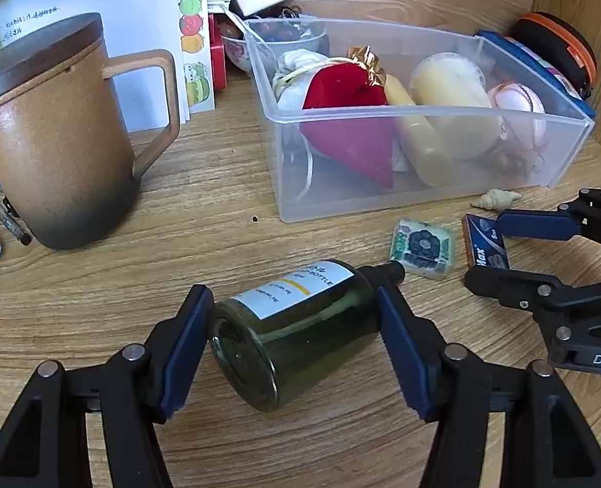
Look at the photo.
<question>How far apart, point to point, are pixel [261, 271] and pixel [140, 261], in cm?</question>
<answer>approximately 6.7 cm</answer>
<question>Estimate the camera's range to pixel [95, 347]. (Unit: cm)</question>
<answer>approximately 12.4 cm</answer>
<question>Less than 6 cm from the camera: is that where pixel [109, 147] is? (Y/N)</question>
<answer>N</answer>
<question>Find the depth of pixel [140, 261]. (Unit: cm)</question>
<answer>approximately 15.5 cm</answer>
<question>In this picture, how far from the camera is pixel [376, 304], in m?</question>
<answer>approximately 0.112 m</answer>
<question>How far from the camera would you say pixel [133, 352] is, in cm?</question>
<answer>approximately 7.4 cm</answer>
